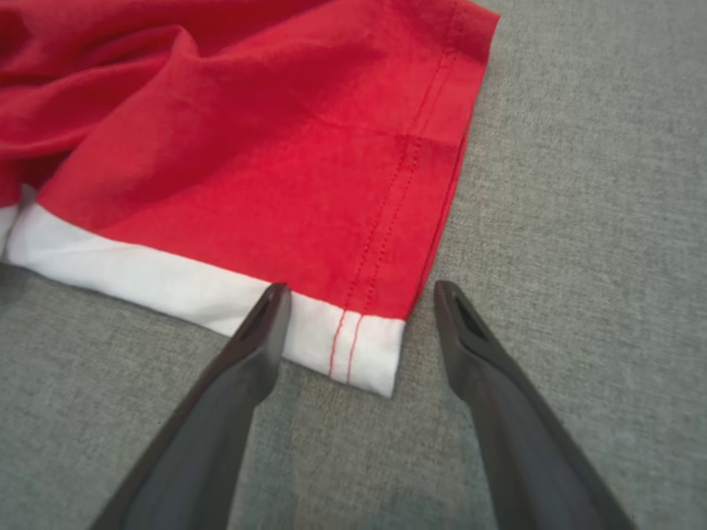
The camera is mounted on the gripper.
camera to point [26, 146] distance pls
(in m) It's 0.104 meters away.
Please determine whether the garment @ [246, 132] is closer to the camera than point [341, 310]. no
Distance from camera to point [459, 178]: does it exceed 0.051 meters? yes
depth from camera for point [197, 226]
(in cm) 11.3 centimeters, roughly.
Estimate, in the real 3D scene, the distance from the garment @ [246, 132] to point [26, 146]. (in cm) Estimated: 6.5 centimeters.
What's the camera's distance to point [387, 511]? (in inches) The camera is 3.3 inches from point [387, 511].
